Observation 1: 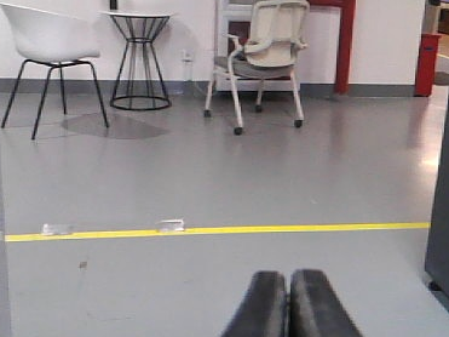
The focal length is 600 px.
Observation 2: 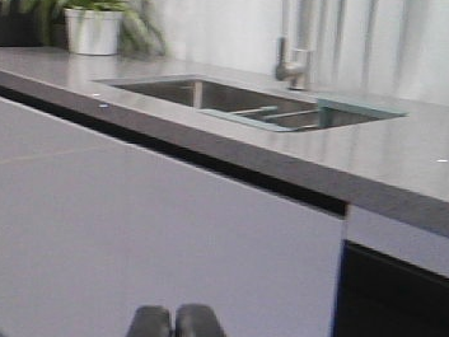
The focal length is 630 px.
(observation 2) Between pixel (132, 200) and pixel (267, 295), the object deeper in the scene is pixel (132, 200).
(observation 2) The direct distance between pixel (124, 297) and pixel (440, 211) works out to 0.70 metres.
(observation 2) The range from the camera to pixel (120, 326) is 1.27 metres.
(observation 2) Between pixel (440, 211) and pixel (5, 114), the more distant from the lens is pixel (5, 114).
